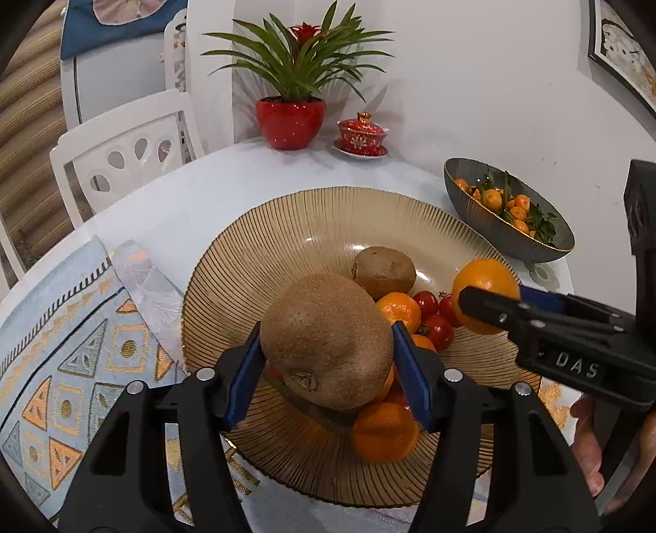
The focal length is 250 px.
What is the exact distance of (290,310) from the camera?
90 mm

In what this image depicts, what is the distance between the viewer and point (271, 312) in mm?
93

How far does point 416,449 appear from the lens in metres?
0.124

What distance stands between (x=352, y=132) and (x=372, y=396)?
0.476m

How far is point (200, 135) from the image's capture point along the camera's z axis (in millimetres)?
598

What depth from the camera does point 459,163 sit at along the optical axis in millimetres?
399

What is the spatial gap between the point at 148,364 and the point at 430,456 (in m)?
0.217

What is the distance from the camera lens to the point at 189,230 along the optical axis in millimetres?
299

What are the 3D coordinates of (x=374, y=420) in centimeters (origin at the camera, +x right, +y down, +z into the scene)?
(2.6, 8.9, 12.1)

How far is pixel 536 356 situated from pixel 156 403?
5.58 inches

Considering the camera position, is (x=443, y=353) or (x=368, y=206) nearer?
(x=443, y=353)

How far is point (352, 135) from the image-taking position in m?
0.457

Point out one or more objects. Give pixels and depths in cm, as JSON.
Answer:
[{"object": "ribbed amber bowl", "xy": [287, 230], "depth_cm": 23.6}, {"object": "kiwi", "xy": [324, 340], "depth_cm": 8.5}]

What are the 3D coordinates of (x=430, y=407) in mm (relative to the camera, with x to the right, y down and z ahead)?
(30, 43, 62)

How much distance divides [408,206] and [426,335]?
140mm

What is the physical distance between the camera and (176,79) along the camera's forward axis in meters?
0.492

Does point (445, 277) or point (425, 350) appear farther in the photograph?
point (445, 277)

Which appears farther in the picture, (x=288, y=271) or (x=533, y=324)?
(x=288, y=271)
